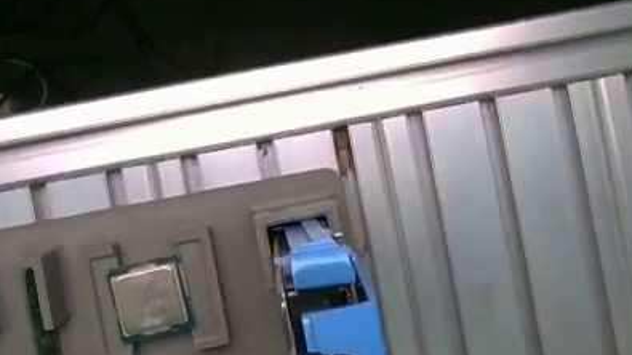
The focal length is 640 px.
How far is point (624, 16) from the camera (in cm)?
33.6
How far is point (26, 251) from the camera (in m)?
0.317
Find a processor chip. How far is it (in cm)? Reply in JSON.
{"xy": [151, 296], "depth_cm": 30.8}
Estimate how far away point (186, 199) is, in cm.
32.2
